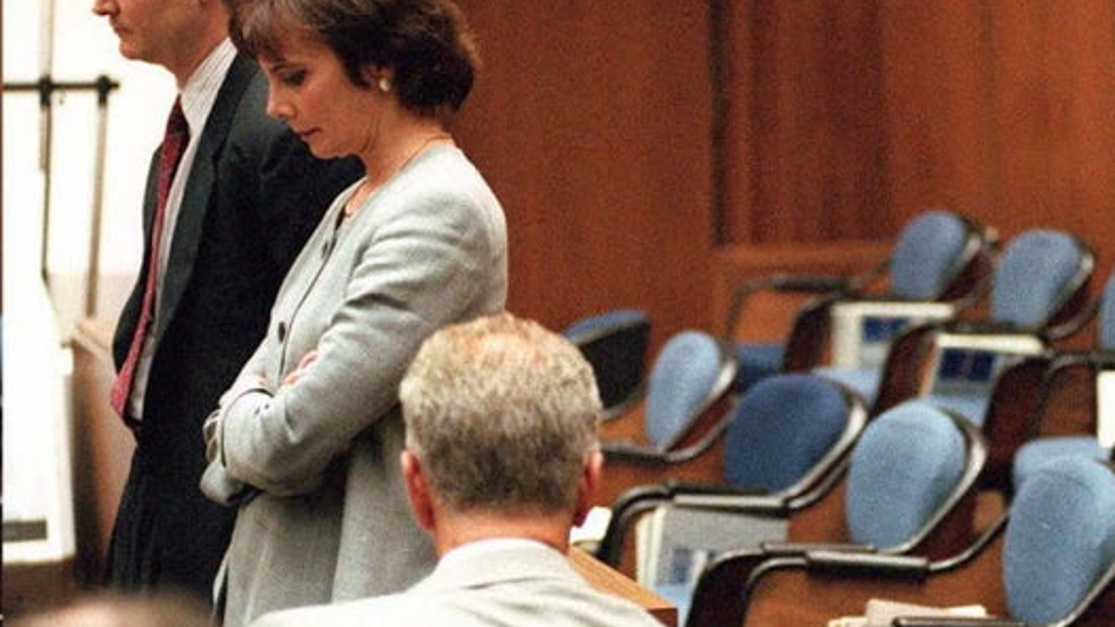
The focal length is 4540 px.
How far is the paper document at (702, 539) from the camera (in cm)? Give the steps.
Opposite edges: (636, 578), (787, 519)
Real size: about 33.3 cm
Size in pixels = sqrt((787 - 636)^2 + (578 - 519)^2) = 162 px
Distance from the camera = focal length * real size / size in pixels = 4540 * 33.3 / 162 = 933.2 cm
